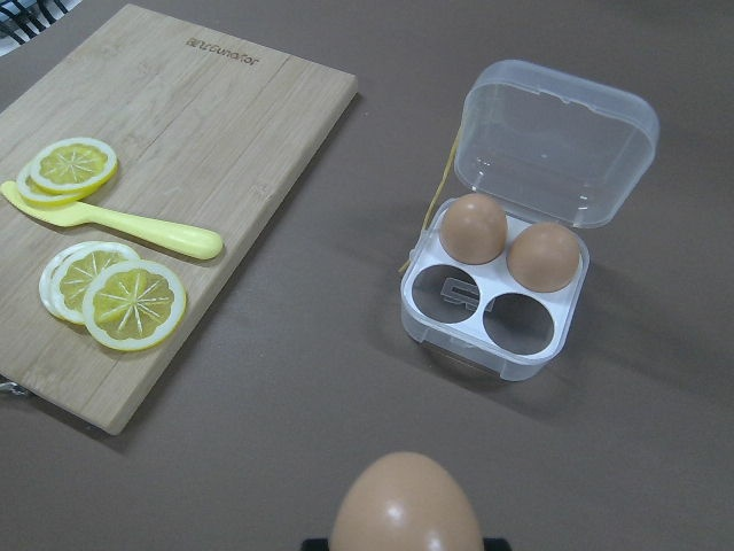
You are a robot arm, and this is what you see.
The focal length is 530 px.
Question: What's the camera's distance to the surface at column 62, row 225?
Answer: 36.0 cm

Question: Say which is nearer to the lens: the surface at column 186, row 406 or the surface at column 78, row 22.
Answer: the surface at column 186, row 406

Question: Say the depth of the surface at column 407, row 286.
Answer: 32.9 cm

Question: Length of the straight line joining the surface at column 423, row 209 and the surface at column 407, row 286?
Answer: 9.3 cm

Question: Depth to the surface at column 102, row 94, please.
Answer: 43.5 cm

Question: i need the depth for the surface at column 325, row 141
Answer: 43.5 cm

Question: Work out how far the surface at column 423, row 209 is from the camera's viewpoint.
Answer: 40.0 cm

